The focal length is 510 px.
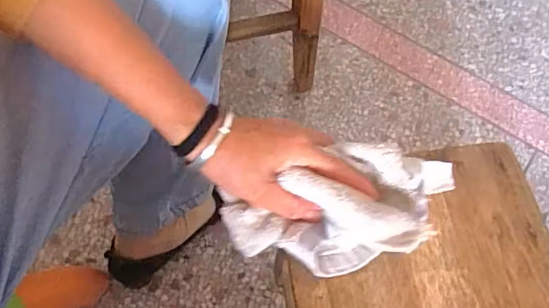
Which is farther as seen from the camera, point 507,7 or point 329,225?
point 507,7

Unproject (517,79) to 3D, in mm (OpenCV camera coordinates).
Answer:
(411, -126, 869)

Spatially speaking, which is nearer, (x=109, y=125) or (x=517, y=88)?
(x=109, y=125)

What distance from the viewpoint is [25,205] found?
39.0 centimetres

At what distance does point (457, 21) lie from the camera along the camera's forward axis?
927 mm

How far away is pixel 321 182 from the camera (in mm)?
382

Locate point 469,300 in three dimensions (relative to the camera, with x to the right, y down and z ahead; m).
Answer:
(0.147, 0.111, 0.383)

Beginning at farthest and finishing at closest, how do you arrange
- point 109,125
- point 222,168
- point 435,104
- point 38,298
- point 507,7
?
1. point 507,7
2. point 435,104
3. point 38,298
4. point 109,125
5. point 222,168

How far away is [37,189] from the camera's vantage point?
1.286ft

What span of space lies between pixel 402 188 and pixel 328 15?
597 millimetres

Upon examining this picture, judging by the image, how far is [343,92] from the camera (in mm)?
856

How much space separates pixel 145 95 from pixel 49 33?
0.076 m

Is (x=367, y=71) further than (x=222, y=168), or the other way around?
(x=367, y=71)

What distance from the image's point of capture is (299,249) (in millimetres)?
381

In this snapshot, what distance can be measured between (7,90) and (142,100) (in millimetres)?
122

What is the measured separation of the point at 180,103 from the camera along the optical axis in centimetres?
36.0

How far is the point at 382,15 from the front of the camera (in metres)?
0.934

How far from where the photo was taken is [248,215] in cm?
39.1

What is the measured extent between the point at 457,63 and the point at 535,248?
54.3cm

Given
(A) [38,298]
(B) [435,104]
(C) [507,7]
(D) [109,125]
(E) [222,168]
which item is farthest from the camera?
(C) [507,7]

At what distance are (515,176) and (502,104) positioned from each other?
461 millimetres

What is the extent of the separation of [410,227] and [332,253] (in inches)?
2.50

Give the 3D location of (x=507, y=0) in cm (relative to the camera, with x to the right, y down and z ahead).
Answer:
(43.0, -28.4, 95.3)
